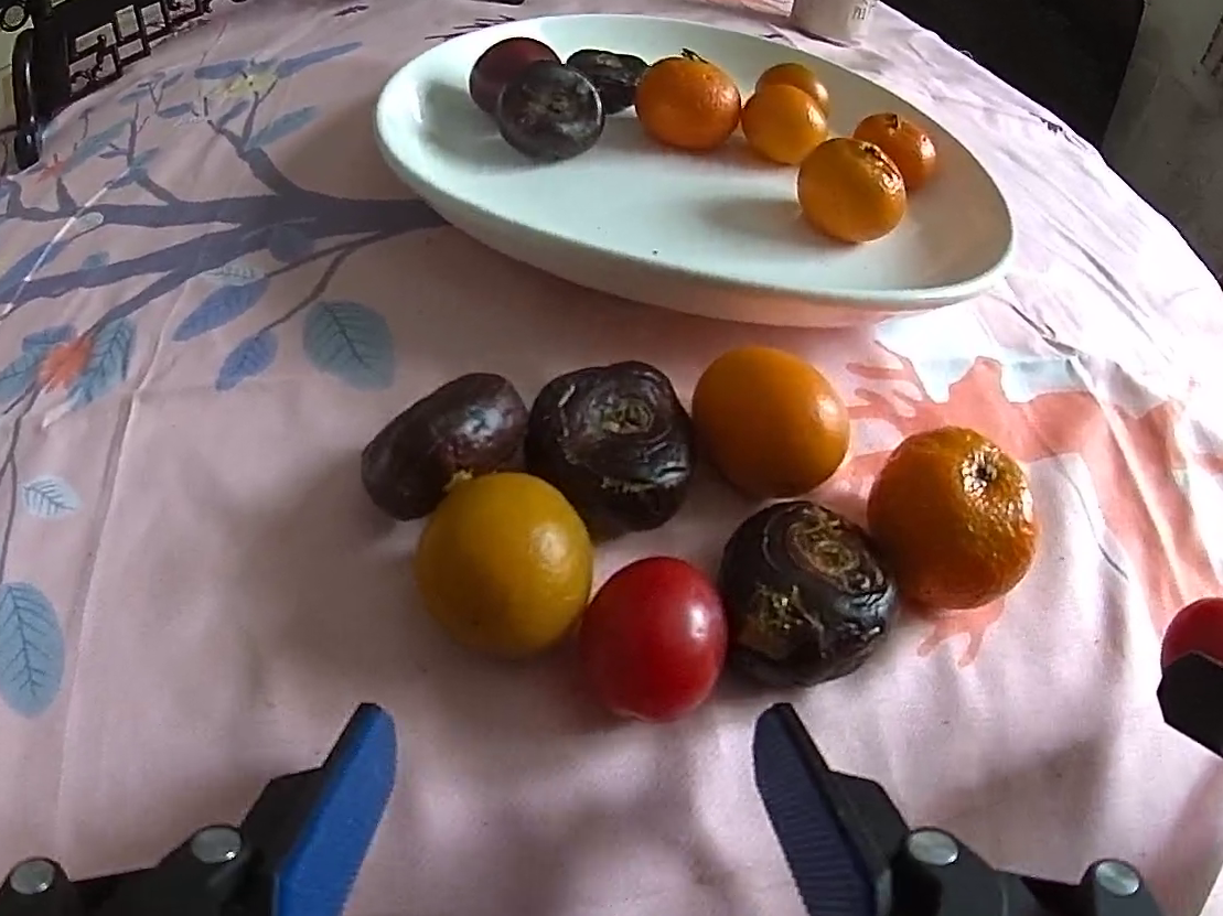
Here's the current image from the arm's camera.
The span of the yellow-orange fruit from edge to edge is 3.4 centimetres.
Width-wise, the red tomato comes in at 2.8 centimetres.
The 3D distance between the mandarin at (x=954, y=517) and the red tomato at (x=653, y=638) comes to 7.4 centimetres.
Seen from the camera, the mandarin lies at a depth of 13.3 centimetres.
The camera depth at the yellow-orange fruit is 12.1 centimetres.
